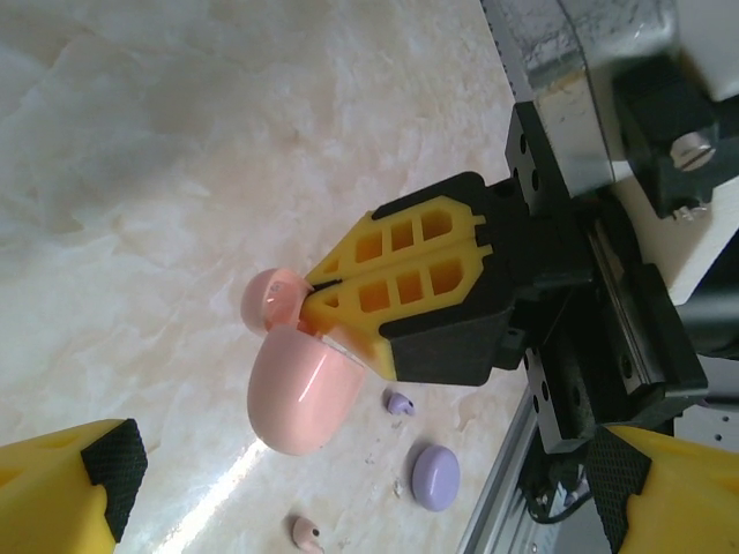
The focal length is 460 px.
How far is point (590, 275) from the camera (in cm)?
11.6
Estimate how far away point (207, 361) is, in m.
0.246
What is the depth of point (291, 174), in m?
0.303
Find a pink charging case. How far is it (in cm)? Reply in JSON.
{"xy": [304, 383], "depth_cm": 11.6}
